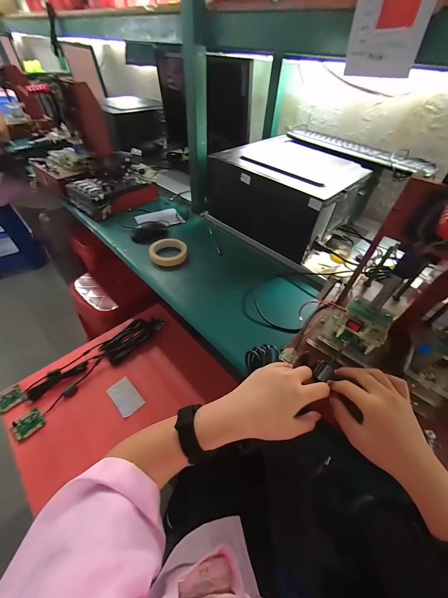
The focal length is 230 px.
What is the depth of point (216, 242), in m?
0.729
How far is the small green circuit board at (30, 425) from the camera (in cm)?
57.4
